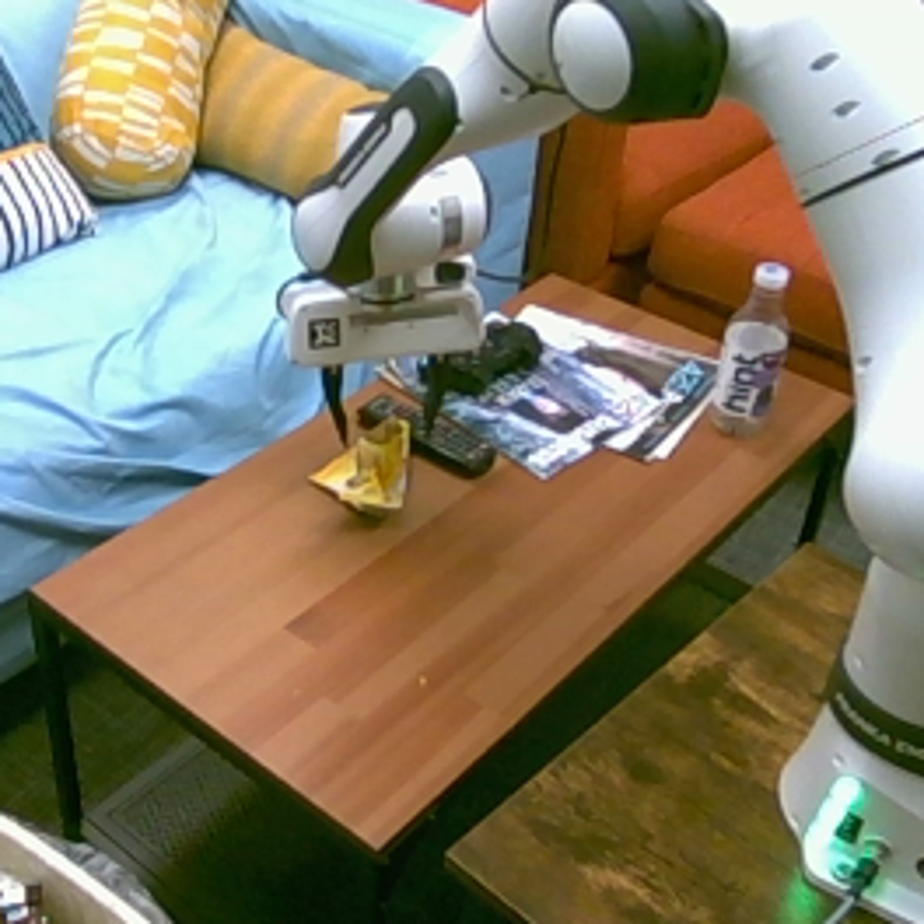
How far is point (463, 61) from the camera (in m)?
1.03
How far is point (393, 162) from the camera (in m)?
1.09
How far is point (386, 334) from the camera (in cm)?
137.2
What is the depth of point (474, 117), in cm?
103.6
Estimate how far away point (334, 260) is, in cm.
117.7
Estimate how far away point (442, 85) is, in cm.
103.7
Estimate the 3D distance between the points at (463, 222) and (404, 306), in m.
0.16
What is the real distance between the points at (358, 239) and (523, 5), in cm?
25.3
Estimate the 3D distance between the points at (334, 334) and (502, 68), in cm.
41.1
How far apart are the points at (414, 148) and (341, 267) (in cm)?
14.8
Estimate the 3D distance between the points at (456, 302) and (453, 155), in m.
0.31
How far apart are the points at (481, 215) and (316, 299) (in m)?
0.20
